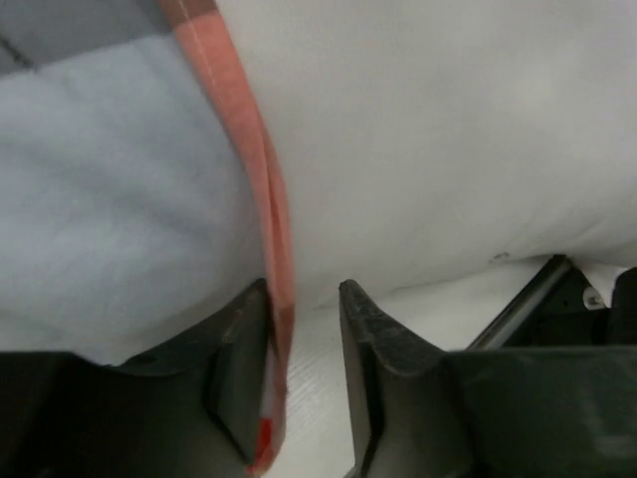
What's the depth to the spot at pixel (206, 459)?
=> 3.0 in
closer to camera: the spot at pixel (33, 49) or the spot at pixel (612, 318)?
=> the spot at pixel (33, 49)
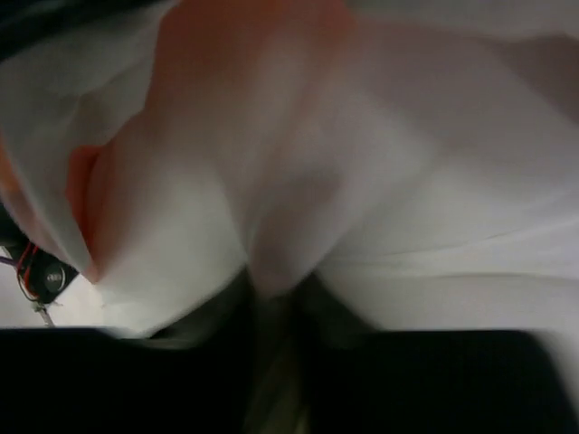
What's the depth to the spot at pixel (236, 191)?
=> 6.9 in
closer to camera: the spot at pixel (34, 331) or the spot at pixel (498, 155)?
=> the spot at pixel (34, 331)
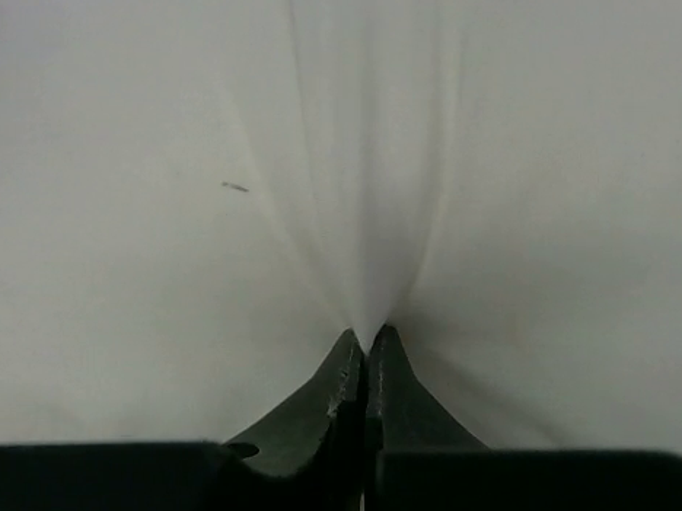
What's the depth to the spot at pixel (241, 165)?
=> 7.3 in
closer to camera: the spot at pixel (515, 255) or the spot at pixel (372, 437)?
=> the spot at pixel (372, 437)
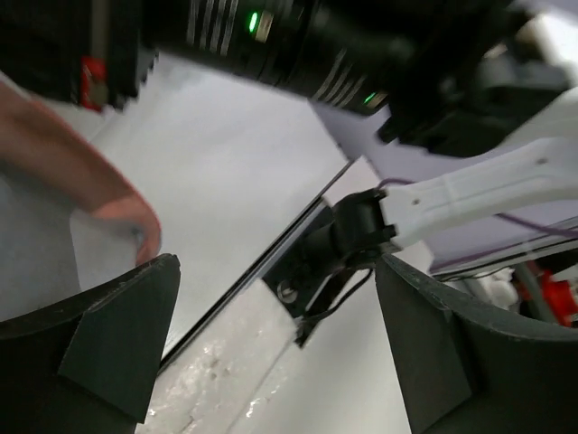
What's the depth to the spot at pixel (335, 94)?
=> 5.8 in
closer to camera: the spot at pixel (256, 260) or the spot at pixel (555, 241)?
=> the spot at pixel (256, 260)
